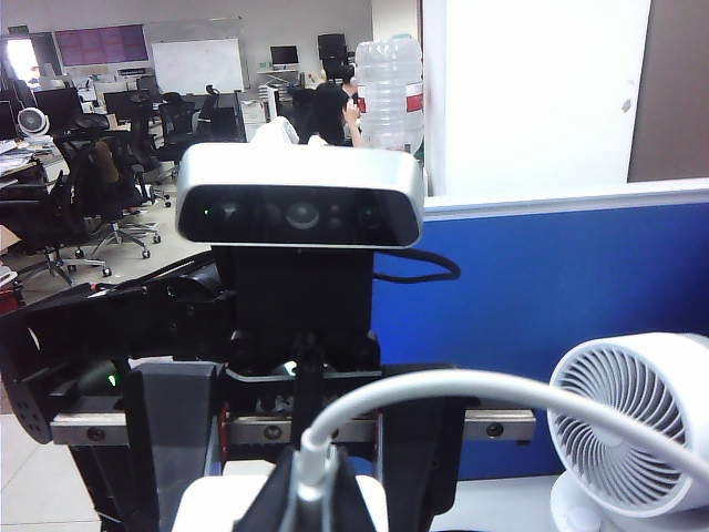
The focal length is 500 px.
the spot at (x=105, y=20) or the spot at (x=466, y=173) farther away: The spot at (x=105, y=20).
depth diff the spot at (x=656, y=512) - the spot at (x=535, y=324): -12.7 centimetres.
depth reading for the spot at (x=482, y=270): 61.4 centimetres.
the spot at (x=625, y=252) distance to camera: 60.0 centimetres.
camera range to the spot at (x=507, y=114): 156.6 centimetres.
